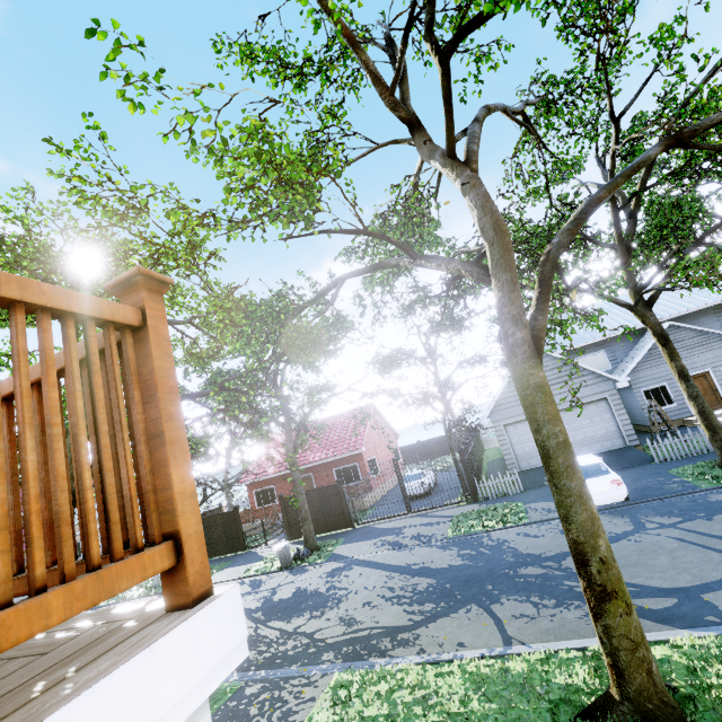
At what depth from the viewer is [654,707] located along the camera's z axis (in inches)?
173

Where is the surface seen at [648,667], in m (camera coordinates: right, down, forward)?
(3.62, 3.86, 4.55)

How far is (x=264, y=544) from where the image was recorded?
21.7 metres

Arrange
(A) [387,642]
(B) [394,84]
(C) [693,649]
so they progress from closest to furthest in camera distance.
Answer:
(C) [693,649] < (B) [394,84] < (A) [387,642]

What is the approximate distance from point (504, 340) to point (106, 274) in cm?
958

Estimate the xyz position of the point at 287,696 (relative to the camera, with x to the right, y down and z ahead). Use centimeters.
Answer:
(-145, 660, 710)

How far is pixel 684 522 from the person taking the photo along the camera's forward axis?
959 cm

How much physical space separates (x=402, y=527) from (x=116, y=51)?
1759cm

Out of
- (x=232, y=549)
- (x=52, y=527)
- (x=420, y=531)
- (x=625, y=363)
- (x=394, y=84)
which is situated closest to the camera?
(x=52, y=527)

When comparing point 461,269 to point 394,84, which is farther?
point 394,84

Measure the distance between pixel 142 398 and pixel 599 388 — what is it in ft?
68.2

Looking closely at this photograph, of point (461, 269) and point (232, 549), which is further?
point (232, 549)

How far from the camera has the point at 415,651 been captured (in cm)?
745

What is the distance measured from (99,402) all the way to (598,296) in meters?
9.85

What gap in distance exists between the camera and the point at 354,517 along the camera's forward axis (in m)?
21.5

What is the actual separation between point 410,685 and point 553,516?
29.1 feet

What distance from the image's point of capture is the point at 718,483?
11578 millimetres

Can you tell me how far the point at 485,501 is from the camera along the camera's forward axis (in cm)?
1705

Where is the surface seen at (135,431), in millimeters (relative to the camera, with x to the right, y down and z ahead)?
(-692, 217, 1110)

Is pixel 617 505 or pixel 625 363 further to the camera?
pixel 625 363

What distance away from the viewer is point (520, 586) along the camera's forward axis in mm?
8781

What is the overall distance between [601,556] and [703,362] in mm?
22778

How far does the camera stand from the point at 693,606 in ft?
21.1
